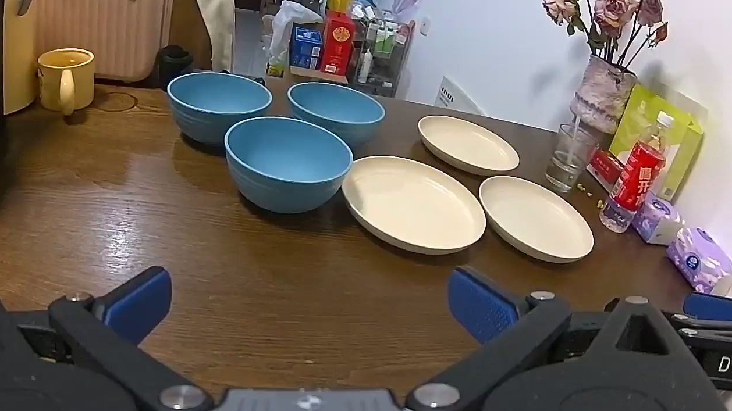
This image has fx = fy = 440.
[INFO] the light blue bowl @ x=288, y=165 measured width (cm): 14.6
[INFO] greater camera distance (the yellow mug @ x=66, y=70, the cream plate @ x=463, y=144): cream plate
